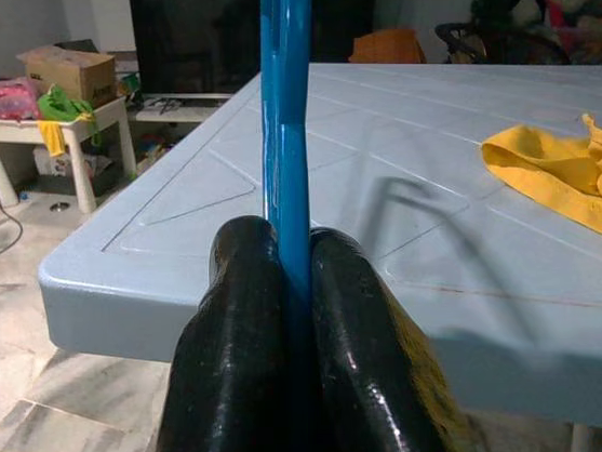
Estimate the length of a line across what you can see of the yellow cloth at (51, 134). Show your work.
Actual span ≈ 13.8 cm
Edge pixels: (47, 122), (60, 155)
Span in pixels = √((60 − 47)² + (155 − 122)²) = 35 px
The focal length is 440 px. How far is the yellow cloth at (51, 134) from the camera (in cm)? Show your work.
Depth = focal length × actual span ÷ span in pixels = 440 × 13.8 ÷ 35 = 173.5 cm
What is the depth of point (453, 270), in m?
0.22
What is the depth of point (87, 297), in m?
0.20
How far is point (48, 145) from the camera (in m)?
1.77
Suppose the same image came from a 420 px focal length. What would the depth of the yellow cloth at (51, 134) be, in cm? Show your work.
Depth = focal length × actual span ÷ span in pixels = 420 × 13.8 ÷ 35 = 165.6 cm
